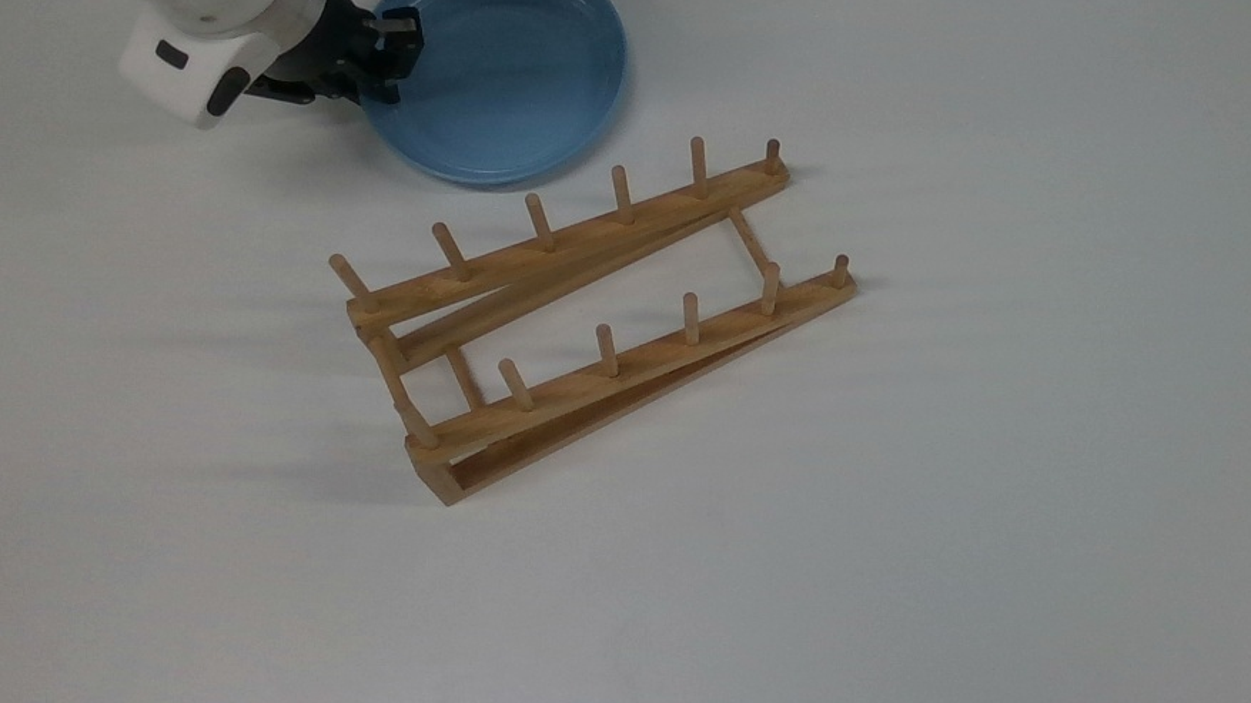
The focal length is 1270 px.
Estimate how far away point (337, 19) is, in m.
0.788
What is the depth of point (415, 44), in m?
0.851
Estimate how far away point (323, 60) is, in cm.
79.4
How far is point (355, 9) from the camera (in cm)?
81.6
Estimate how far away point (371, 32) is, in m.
0.832
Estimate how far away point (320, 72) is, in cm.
80.2
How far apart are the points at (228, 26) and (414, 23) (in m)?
0.162
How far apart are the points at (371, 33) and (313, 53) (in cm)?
5.6
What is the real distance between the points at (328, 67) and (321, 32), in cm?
3.4
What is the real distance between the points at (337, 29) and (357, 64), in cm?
6.3
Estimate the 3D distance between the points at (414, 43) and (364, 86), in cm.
10.7
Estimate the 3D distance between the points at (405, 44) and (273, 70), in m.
0.092
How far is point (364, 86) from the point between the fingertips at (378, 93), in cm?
1.3
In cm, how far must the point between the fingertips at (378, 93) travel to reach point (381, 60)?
5.7
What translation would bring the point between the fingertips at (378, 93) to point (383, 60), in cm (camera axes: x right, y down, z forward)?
1.9, -1.8, -5.1
